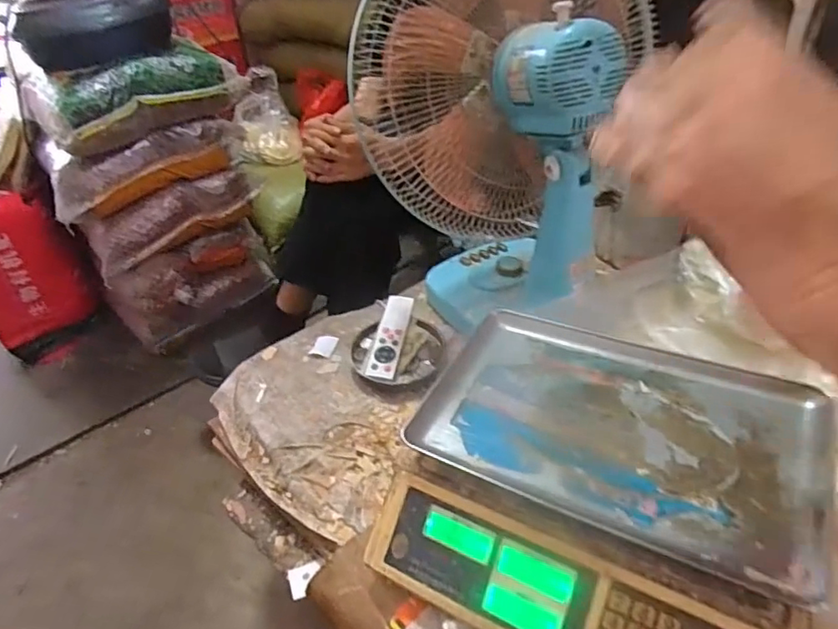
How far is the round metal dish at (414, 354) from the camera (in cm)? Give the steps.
Edge pixels: (351, 354), (445, 354)
Actual size ≈ 13.4 cm
Apparent size = 445 - 351 = 94 px
Focal length ≈ 560 px
Depth = focal length * actual size / apparent size = 560 * 13.4 / 94 = 79.8 cm
